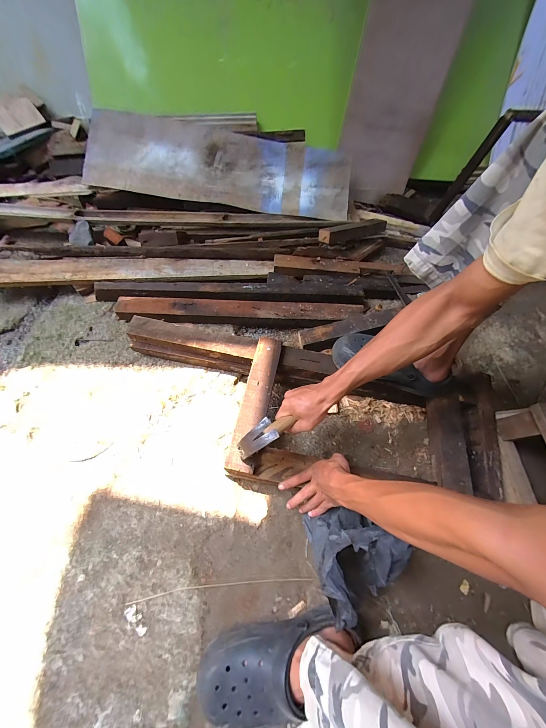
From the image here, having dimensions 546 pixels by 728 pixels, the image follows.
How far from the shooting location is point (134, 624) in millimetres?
465

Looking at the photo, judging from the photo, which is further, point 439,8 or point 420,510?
point 439,8

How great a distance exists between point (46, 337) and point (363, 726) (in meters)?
0.967

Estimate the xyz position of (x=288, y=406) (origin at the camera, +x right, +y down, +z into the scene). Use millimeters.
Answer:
(29, 80, 484)

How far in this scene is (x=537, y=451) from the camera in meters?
0.673

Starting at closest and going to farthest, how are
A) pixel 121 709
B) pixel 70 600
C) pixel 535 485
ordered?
1. pixel 121 709
2. pixel 70 600
3. pixel 535 485

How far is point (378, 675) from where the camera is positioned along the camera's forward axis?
28.3 centimetres

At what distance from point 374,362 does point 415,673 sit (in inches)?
13.77

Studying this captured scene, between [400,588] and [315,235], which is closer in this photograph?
[400,588]

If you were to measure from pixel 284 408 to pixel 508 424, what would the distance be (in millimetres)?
529

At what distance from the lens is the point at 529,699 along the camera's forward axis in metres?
0.170

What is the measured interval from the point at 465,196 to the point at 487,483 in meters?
0.564

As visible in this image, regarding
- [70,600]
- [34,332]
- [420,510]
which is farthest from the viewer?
[34,332]

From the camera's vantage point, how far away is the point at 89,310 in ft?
2.595

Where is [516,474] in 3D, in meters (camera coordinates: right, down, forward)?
(0.546, 0.249, 0.580)

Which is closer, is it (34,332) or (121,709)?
(121,709)

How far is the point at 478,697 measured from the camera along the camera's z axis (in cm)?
20.2

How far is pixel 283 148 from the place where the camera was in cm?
97.9

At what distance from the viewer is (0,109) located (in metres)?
0.950

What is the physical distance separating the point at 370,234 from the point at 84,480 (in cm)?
111.3

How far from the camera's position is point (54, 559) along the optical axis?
50.7 centimetres

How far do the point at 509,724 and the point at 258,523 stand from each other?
0.441 meters

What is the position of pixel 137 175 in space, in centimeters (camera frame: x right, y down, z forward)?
(-47.4, -66.0, 90.4)
